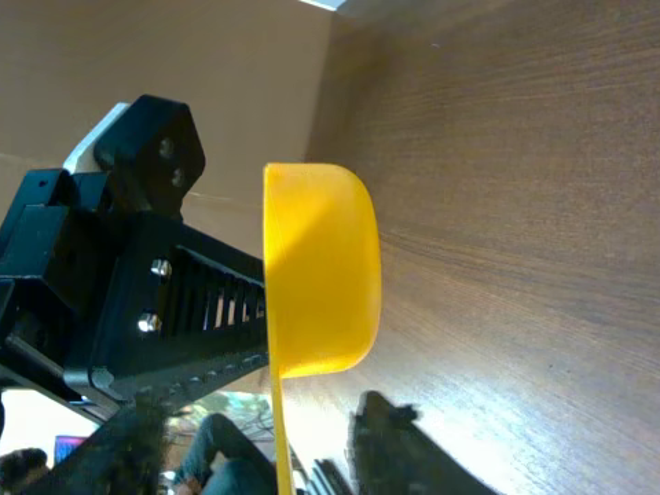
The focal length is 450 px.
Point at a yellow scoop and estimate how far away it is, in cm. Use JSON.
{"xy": [321, 231], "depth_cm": 11.8}
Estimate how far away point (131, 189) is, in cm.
17.5
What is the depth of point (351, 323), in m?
0.118
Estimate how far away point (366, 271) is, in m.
0.119
